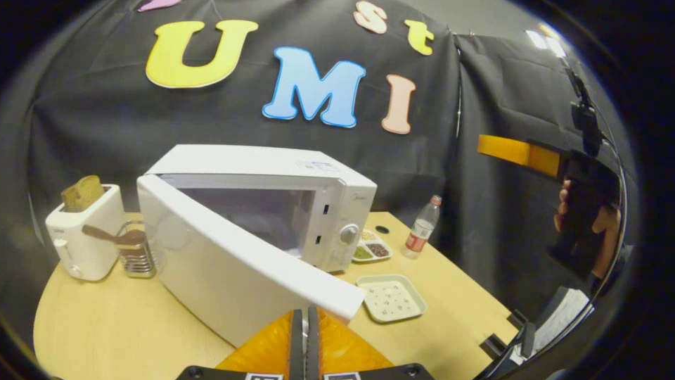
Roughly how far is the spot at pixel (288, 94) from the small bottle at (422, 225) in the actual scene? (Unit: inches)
25.4
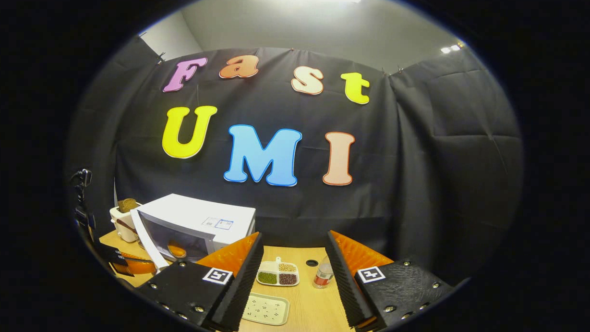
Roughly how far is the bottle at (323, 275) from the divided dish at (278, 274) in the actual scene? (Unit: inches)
7.1
